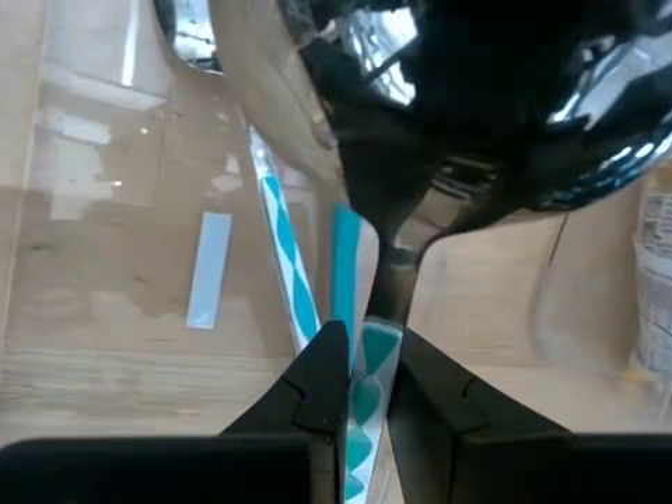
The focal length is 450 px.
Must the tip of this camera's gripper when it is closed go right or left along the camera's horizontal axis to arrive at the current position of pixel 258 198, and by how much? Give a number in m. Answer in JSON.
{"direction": "left", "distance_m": 0.031}

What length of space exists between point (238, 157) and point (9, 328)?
0.284 ft

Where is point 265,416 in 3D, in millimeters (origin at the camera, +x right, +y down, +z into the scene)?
(-10, 23, 62)

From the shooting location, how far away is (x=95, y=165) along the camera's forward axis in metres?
0.131

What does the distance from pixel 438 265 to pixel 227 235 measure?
0.084 meters

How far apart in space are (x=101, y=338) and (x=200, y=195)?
0.055 meters

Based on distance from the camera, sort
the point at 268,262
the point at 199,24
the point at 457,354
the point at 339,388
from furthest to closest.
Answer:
the point at 457,354 > the point at 268,262 > the point at 199,24 > the point at 339,388

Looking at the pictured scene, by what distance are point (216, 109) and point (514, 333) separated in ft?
0.507

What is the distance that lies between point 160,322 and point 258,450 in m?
0.124

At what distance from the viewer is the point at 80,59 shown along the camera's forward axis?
0.409 feet

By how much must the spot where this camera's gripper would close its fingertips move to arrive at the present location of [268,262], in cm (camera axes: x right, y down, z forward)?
(-2.9, -1.7, 4.5)

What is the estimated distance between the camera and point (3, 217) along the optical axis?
0.125 m

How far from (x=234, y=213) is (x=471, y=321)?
10.9cm

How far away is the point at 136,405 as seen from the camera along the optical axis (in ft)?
0.486

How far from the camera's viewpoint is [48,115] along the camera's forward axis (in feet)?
0.408

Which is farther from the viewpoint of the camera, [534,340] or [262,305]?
[534,340]

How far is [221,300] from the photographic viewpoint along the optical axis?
151mm

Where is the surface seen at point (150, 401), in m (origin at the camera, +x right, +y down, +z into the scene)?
(-0.063, 0.051, 0.150)

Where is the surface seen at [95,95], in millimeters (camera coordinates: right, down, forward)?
(-70, -45, 128)

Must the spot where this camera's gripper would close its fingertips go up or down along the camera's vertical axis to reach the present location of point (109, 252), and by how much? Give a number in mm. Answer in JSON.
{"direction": "up", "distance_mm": 20}

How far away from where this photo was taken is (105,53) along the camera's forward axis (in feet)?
0.415

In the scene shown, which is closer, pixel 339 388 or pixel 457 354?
pixel 339 388

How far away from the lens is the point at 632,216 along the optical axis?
8.41 inches

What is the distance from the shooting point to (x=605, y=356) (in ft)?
0.744

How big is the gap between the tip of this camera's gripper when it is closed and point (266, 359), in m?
0.063

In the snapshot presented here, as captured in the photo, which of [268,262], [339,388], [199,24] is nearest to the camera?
[339,388]

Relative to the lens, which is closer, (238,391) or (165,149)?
(165,149)
